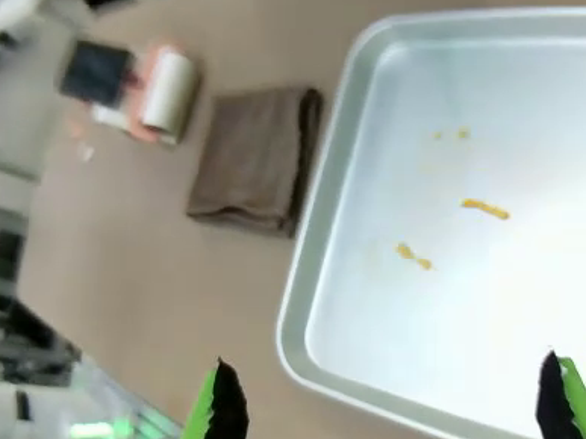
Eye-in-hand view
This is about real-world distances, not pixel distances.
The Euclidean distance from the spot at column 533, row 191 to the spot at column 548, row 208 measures 2.0 cm.
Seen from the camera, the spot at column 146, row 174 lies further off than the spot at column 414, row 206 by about 30.3 cm.
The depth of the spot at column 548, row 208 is 39.8 cm.
